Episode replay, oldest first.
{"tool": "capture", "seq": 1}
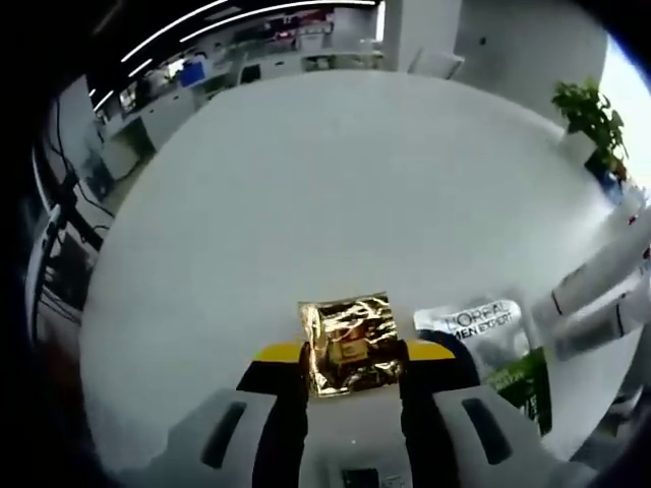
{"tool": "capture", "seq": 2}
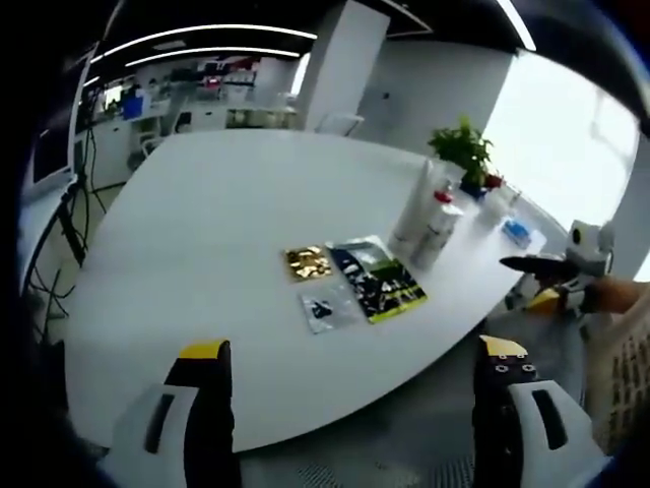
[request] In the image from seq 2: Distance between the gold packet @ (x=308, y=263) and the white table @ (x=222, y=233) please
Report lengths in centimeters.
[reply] approx. 15.5 cm
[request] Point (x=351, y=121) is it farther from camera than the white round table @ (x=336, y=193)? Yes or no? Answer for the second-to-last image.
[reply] yes
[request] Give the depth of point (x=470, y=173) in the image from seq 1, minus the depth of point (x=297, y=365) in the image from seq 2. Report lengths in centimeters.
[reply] 4.7 cm
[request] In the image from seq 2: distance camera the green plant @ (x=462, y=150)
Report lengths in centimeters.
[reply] approx. 85.7 cm
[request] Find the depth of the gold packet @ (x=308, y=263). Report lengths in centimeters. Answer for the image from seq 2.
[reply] approx. 32.0 cm
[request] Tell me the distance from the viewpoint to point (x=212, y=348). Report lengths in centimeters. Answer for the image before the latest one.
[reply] approx. 13.1 cm
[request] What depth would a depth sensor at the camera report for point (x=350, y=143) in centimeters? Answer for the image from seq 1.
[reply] approx. 27.6 cm
